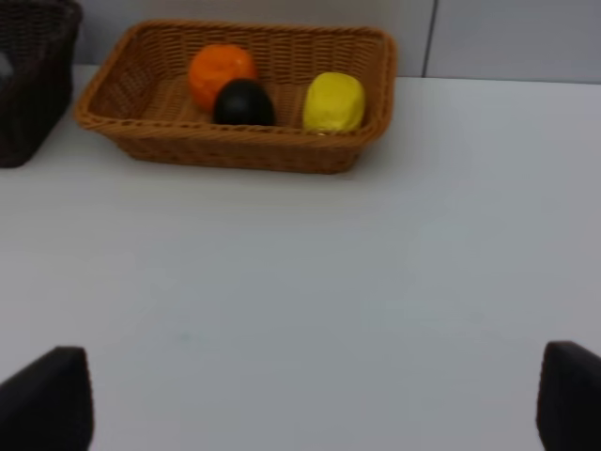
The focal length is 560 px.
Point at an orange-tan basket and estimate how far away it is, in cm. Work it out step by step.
Location: (235, 151)
Edge pixels: (82, 90), (393, 102)
Size in pixels = √((393 - 82)² + (102 - 90)²) = 311 px
Actual size ≈ 29.2 cm
Distance from the camera = focal length · actual size / size in pixels = 560 · 29.2 / 311 = 52.6 cm
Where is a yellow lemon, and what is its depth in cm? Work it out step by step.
Location: (333, 101)
Edge pixels: (305, 102), (364, 102)
Size in pixels = 364 - 305 = 59 px
Actual size ≈ 5.5 cm
Distance from the camera = focal length · actual size / size in pixels = 560 · 5.5 / 59 = 52.2 cm
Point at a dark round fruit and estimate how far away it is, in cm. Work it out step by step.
Location: (245, 101)
Edge pixels: (215, 101), (271, 102)
Size in pixels = √((271 - 215)² + (102 - 101)²) = 56 px
Actual size ≈ 5.2 cm
Distance from the camera = focal length · actual size / size in pixels = 560 · 5.2 / 56 = 52.0 cm
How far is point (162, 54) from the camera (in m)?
0.64
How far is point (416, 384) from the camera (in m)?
0.40
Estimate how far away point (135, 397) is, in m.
0.40
